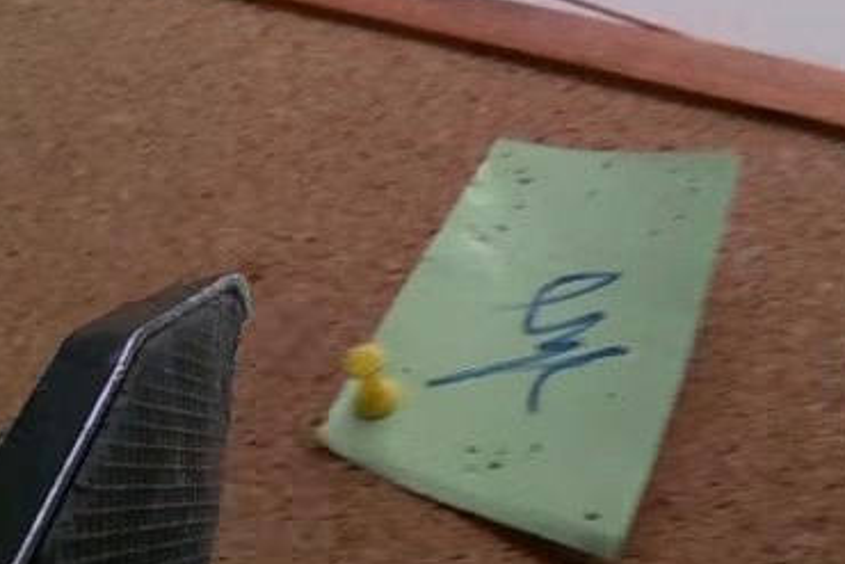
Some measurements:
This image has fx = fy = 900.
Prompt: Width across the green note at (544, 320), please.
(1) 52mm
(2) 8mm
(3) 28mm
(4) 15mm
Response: 1

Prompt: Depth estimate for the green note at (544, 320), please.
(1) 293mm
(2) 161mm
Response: 2

